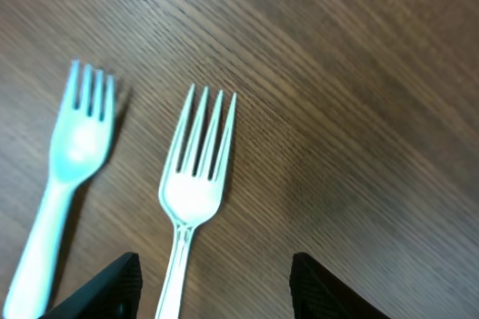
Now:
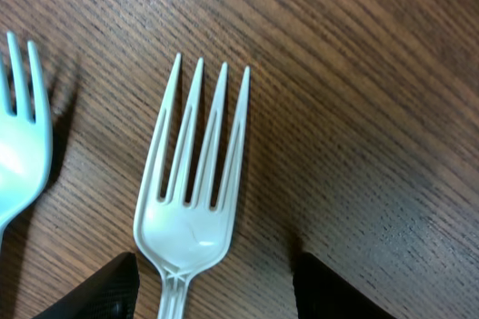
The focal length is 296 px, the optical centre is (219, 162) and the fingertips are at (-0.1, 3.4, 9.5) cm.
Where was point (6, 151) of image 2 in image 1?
[82, 139]
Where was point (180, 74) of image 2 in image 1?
[194, 95]
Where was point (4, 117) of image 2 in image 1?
[83, 117]
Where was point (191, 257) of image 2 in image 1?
[194, 215]
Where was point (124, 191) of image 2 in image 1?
[152, 170]
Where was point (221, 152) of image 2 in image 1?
[216, 144]
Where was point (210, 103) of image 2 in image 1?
[211, 113]
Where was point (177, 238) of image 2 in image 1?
[186, 199]
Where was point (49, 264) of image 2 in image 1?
[96, 220]
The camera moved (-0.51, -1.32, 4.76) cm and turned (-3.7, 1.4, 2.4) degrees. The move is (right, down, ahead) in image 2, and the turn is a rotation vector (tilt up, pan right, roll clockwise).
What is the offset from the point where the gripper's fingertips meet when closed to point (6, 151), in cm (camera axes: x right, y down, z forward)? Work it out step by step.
In image 1: (82, 139)
Lens distortion: small
Without the rotation = (82, 139) rotated by (3.7, -1.4, -2.4) degrees = (71, 125)
Disparity in x = 71 - 6 = 65 px
Pixels from centre = 71 - 219 = -148 px
Depth = (focal length * move right - pixels from centre * move ahead) / disparity = (296 * (-0.51) - (-148) * 4.76) / 65 = (-150.96 - (-704.48)) / 65 = 553.52 / 65 = 8.5 cm
Right of the camera = (x - centre x) * depth / focal length = (6 - 219) * 8.5 / 296 = -6.1 cm
Down from the camera = (y - centre y) * depth / focal length = (151 - 162) * 8.5 / 296 = -0.3 cm
Offset = (right, down, depth) - fingertips = (-6.1, -0.3, 8.5) - (-0.1, 3.4, 9.5) = (-6.0, -3.7, -1.0) cm
Is that point where the fingertips would close? no
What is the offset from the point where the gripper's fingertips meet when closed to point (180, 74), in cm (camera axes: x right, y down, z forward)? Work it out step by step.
In image 1: (194, 95)
Lens distortion: small
Without the rotation = (194, 95) rotated by (3.7, -1.4, -2.4) degrees = (183, 76)
Disparity in x = 183 - 180 = 3 px, too small to triangulate
Depth by eye ~ 8.0 cm
Right of the camera = (x - centre x) * depth / focal length = (180 - 219) * 8.0 / 296 = -1.1 cm
Down from the camera = (y - centre y) * depth / focal length = (74 - 162) * 8.0 / 296 = -2.4 cm
Offset = (right, down, depth) - fingertips = (-1.1, -2.4, 8.0) - (-0.1, 3.4, 9.5) = (-1.0, -5.8, -1.5) cm
Is that point where the fingertips would close? no
